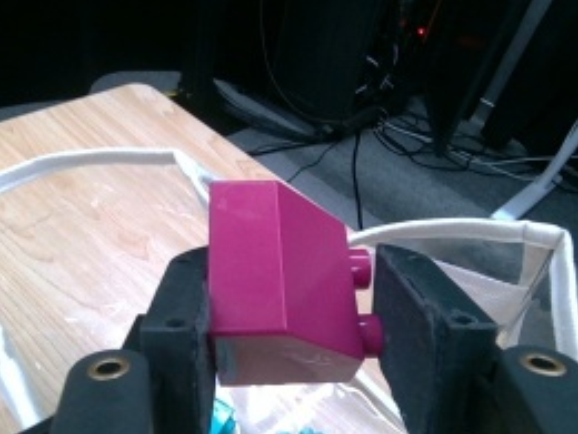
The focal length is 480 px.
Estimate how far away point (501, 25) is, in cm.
139.1
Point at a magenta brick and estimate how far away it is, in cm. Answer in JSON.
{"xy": [283, 283], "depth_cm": 8.6}
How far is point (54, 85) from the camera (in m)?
1.42
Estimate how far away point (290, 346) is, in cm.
8.6
